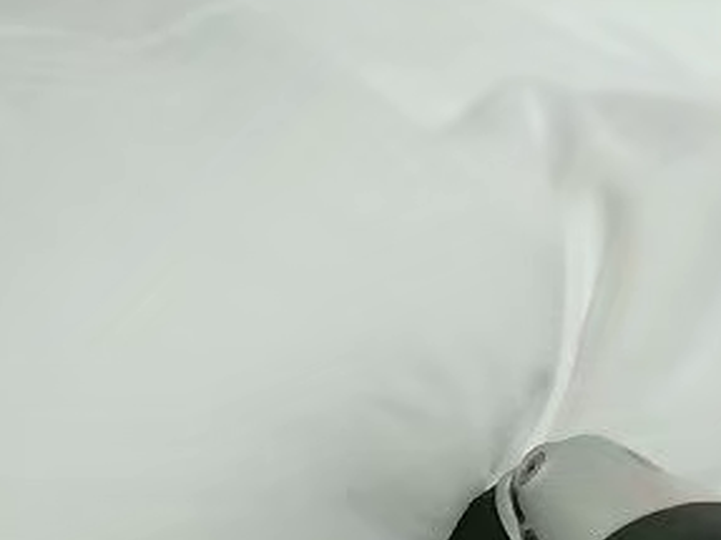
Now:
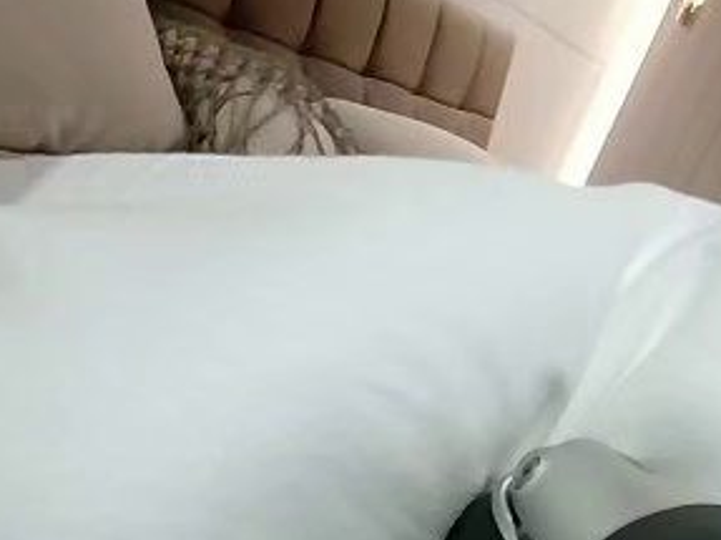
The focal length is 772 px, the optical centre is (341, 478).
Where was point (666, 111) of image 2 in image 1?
out of view
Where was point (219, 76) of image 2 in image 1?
out of view
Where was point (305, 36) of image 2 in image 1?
out of view
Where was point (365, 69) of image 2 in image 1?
out of view
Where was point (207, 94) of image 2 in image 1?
out of view
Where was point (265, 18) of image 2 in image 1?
out of view
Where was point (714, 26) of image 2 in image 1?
out of view
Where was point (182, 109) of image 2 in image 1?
out of view
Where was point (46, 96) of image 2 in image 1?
out of view
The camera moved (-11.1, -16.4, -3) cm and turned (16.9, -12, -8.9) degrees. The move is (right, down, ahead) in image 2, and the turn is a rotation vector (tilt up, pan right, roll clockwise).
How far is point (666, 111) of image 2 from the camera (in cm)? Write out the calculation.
In image 1: out of view, so can't triangulate
Depth by eye ≈ 226.0 cm
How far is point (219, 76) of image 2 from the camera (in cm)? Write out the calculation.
In image 1: out of view, so can't triangulate
Depth by eye ≈ 103.9 cm
